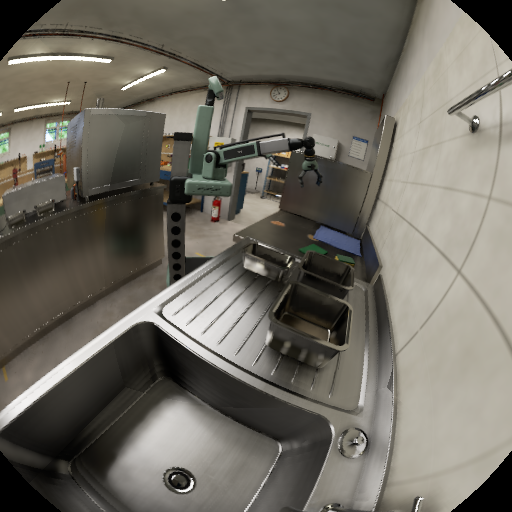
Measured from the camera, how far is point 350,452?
7.25 inches

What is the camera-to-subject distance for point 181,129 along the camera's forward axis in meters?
3.22

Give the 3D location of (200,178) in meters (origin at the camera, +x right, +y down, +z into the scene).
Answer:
(-0.337, -0.471, 1.080)

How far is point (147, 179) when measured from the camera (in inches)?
55.91

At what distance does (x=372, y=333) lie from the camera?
47.0 centimetres

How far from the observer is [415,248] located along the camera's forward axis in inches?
17.25

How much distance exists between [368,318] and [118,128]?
1.83 metres

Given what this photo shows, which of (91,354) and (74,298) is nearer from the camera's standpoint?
(91,354)

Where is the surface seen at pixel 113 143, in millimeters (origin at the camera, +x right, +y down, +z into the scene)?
(-1044, -824, 977)

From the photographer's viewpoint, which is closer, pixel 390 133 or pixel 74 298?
pixel 390 133

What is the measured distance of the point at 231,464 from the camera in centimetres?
30.4

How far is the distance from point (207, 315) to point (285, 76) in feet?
10.46

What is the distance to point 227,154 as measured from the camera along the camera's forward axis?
1.00 m

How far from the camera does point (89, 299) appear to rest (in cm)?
124.0

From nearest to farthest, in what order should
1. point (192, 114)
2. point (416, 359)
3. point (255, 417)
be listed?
1. point (416, 359)
2. point (255, 417)
3. point (192, 114)

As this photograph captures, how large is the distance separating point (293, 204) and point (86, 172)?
5.301 feet

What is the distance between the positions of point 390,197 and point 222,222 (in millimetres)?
2914

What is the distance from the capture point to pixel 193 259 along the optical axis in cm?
178.2

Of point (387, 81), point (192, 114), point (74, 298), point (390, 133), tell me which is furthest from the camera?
point (192, 114)

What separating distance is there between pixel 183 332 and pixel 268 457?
1.480ft

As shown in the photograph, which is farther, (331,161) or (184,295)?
(331,161)

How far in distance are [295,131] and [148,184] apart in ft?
17.54

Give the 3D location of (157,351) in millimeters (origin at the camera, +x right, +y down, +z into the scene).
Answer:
(-271, 263, 441)
